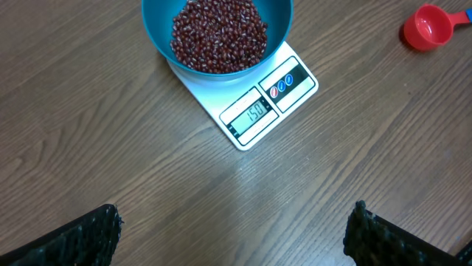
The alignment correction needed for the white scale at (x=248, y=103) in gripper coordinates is 0.6 inches to the right and 1.5 inches down.
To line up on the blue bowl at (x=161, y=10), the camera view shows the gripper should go up.
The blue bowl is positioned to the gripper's left.
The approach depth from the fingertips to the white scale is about 9.8 inches.
